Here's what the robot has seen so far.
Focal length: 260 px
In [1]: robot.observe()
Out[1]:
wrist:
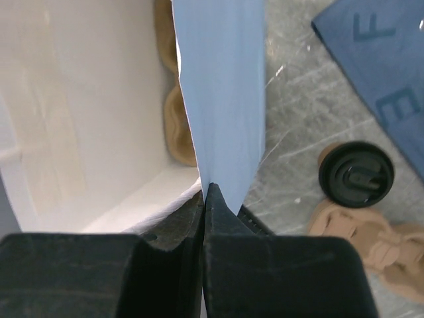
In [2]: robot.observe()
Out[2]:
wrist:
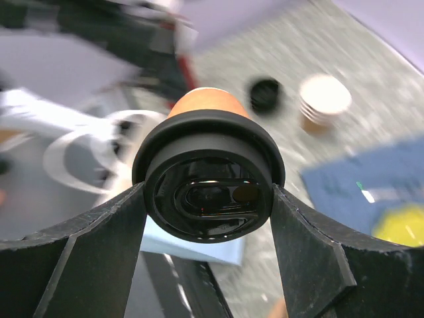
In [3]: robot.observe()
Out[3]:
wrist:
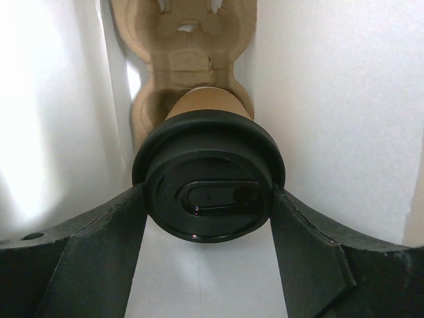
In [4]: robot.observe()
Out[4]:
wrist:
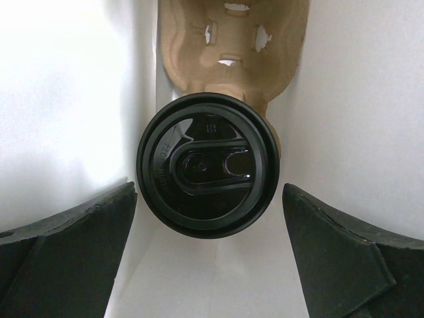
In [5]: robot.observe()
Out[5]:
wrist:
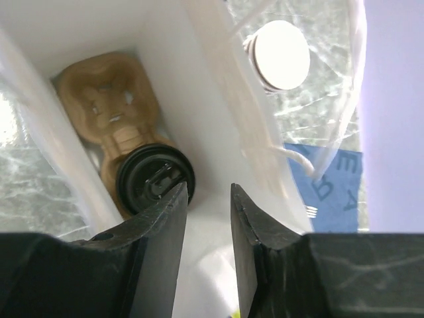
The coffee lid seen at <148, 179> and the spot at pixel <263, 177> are 0.131 m apart.
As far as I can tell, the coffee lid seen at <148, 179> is 0.272 m from the camera.
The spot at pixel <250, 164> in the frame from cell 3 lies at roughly 0.126 m from the camera.
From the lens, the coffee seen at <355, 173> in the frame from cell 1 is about 0.317 m away.
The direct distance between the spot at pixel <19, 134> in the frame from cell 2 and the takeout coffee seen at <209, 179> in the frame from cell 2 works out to 0.907 m.
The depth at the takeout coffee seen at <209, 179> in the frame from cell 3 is 0.132 m.
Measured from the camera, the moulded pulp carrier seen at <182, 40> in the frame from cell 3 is 0.192 m away.
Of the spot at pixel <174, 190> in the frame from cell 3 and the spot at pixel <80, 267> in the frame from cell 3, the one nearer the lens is the spot at pixel <80, 267> in the frame from cell 3.
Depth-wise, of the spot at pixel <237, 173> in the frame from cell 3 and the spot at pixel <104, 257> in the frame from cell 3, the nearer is the spot at pixel <104, 257> in the frame from cell 3.
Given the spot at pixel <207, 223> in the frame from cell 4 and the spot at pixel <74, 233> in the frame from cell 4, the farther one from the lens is the spot at pixel <207, 223> in the frame from cell 4.
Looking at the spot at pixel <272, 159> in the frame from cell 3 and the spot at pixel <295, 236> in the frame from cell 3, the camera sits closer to the spot at pixel <295, 236> in the frame from cell 3.
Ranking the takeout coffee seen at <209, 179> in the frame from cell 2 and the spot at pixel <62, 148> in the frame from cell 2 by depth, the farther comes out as the spot at pixel <62, 148> in the frame from cell 2.
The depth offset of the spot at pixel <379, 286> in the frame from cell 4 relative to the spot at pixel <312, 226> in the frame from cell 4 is -0.043 m.
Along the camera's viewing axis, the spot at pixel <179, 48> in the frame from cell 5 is 0.218 m out.
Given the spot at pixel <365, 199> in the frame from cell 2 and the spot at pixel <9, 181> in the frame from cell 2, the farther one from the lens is the spot at pixel <9, 181> in the frame from cell 2.
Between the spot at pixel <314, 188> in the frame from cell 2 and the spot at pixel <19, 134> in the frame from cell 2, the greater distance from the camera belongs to the spot at pixel <19, 134> in the frame from cell 2.
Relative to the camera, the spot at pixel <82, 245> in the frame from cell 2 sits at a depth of 0.078 m.
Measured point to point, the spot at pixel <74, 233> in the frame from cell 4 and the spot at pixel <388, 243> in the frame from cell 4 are 0.094 m apart.
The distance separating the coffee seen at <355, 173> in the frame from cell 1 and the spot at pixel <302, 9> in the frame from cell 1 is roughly 0.252 m.
